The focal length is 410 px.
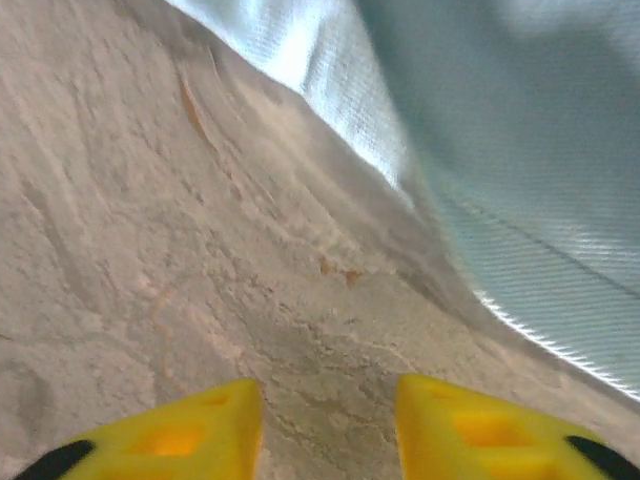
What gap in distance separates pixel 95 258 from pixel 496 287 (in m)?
0.112

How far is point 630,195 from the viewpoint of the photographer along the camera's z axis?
0.310 feet

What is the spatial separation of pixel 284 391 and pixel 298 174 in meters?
0.058

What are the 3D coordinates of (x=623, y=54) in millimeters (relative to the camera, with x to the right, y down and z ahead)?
(71, -44, 94)

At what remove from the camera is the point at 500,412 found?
0.071m

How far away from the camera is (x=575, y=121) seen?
96 mm

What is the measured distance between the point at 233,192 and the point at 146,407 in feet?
0.220

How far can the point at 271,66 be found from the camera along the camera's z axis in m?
0.108

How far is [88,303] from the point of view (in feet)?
0.398

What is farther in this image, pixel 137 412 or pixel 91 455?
pixel 137 412

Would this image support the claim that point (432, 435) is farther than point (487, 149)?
No

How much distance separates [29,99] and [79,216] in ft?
0.131

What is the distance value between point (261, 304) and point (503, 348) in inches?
2.48

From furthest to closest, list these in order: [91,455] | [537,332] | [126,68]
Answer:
1. [126,68]
2. [537,332]
3. [91,455]

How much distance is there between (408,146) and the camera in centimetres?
10.4

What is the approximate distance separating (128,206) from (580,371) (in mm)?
127

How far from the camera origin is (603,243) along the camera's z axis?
95 millimetres

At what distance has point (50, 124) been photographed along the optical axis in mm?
123

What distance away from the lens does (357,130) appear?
0.104m

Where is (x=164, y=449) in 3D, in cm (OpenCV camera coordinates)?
(-2.8, 3.8, 7.3)

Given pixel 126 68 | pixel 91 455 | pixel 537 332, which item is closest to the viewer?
pixel 91 455

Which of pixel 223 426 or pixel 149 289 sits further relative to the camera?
pixel 149 289

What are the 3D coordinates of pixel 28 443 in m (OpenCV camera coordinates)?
(-0.089, 0.063, 0.125)
